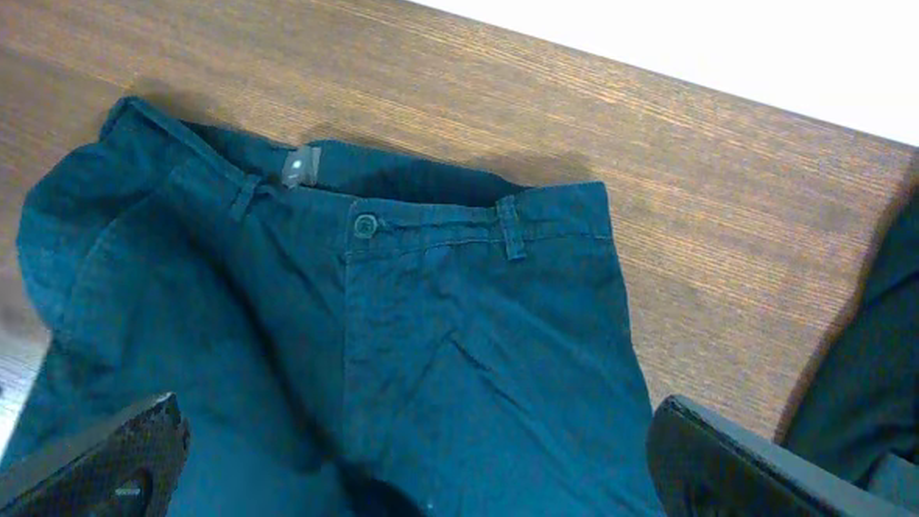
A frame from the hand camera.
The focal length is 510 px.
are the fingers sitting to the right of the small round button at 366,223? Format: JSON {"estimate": true}
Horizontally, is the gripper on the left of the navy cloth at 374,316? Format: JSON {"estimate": false}
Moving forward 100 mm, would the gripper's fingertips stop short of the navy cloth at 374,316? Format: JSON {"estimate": true}
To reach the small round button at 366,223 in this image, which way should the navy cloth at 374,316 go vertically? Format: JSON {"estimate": "up"}
